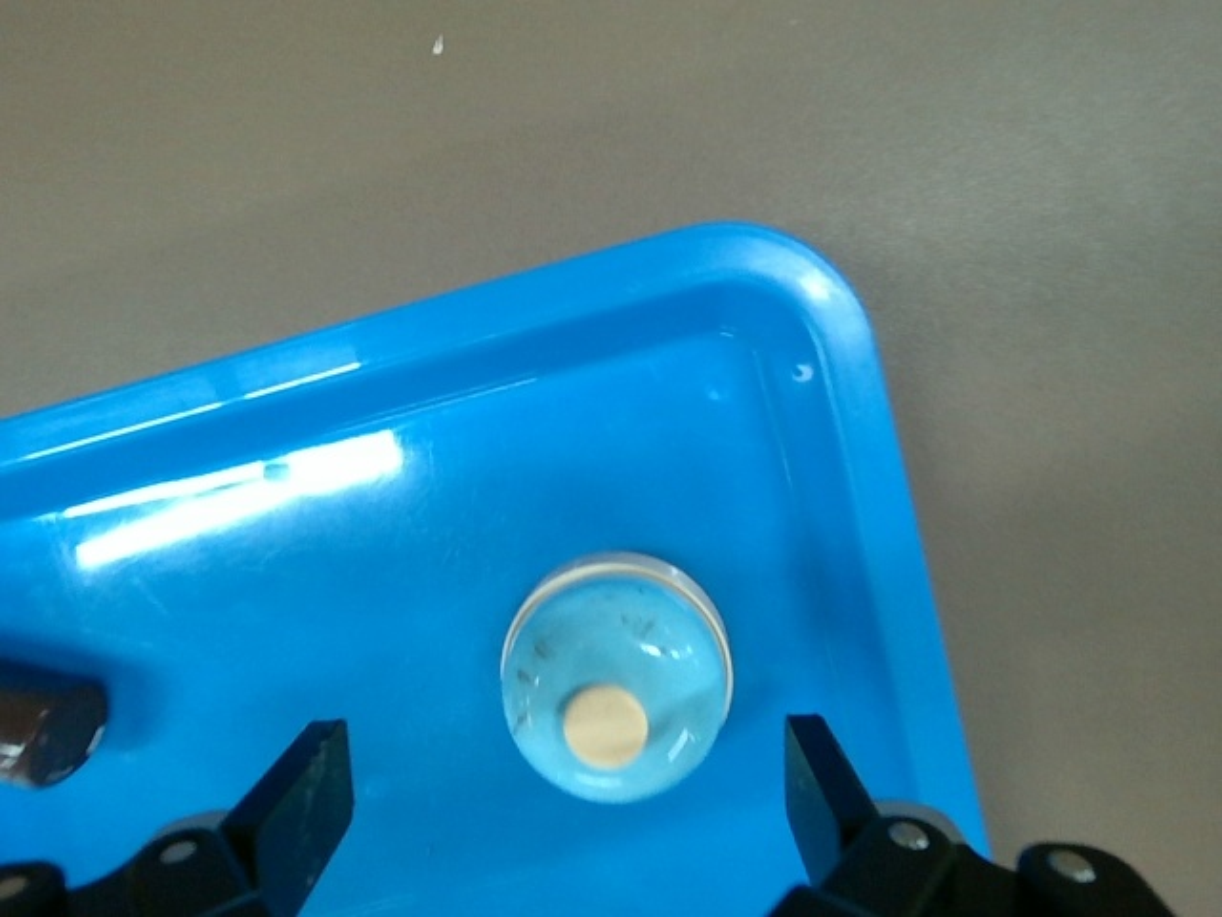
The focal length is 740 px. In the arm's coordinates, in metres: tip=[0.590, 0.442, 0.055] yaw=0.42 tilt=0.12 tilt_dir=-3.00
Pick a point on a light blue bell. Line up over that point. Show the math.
Light blue bell: at (613, 677)
Spot straight below the gripper: (575, 707)
Offset right in the picture ~ 0.009 m
Offset up in the picture ~ 0.006 m
Picture right, in the arm's axes = (cos(yaw), sin(yaw)) = (cos(0.42), sin(0.42)) = (0.913, 0.408)
Picture up, in the arm's axes = (-sin(yaw), cos(yaw)) = (-0.408, 0.913)
Move = offset right * picture right + offset up * picture up = 0.009 * (0.913, 0.408) + 0.006 * (-0.408, 0.913) = (0.006, 0.009) m
Goal = tip + move = (0.590, 0.442) + (0.006, 0.009) = (0.596, 0.451) m
Length of the move = sqrt(0.006**2 + 0.009**2) = 0.011 m
Lined up already (within 0.02 m)? 0.011 < 0.02, so yes
